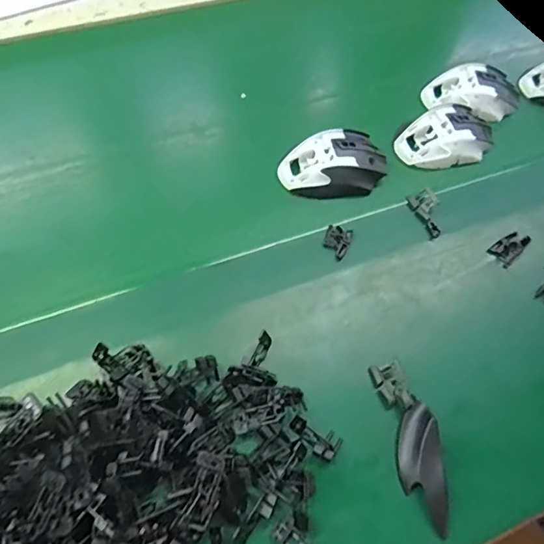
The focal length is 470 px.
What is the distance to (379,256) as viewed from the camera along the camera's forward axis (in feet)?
1.52

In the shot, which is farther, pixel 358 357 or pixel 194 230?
pixel 194 230

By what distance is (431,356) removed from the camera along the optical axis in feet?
1.39

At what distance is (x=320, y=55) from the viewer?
766 mm

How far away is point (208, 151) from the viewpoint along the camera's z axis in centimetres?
85.4

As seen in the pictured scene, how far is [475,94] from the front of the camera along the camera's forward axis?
0.55 m

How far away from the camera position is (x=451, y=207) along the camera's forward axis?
48.7 centimetres

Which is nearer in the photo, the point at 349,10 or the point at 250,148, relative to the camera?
the point at 349,10

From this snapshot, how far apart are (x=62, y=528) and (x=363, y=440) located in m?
0.23

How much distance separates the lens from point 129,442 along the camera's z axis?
0.34 meters

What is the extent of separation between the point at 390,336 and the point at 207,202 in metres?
0.58

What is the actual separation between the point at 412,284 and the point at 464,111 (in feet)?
0.74

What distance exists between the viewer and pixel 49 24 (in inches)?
24.00

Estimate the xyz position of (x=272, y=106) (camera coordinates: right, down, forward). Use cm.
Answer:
(0.1, -28.9, 81.8)

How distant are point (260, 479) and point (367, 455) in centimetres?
9.0

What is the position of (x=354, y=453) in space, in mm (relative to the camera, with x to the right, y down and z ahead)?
(67, 149, 384)

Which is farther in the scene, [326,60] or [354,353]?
[326,60]

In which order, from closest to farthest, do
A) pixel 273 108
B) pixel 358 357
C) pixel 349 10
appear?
1. pixel 358 357
2. pixel 349 10
3. pixel 273 108

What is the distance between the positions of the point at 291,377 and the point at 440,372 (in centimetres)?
13.3

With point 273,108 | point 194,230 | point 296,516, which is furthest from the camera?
point 194,230

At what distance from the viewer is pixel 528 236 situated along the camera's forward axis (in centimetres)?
47.7

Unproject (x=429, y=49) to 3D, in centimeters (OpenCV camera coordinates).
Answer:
(25.9, -36.7, 77.5)

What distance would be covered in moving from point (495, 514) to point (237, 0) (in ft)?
2.26
